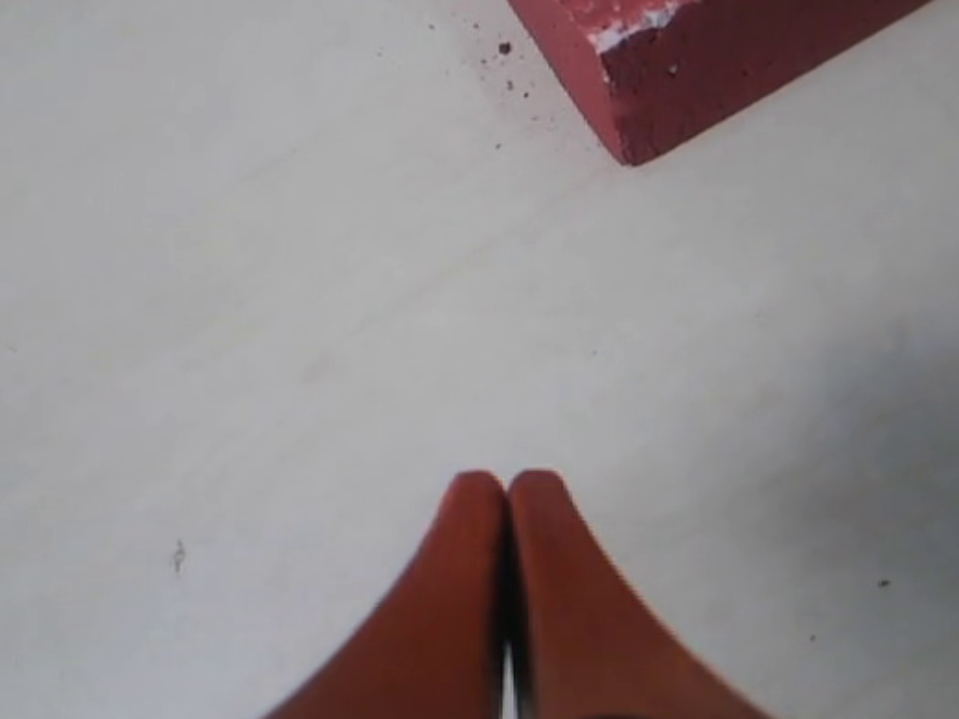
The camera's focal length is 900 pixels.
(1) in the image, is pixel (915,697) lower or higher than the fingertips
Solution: lower
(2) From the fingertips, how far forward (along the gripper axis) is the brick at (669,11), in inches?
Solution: 3.1 in
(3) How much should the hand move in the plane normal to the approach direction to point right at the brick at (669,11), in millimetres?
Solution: right by 31 mm and up by 63 mm
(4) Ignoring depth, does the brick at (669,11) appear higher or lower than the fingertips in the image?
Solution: higher
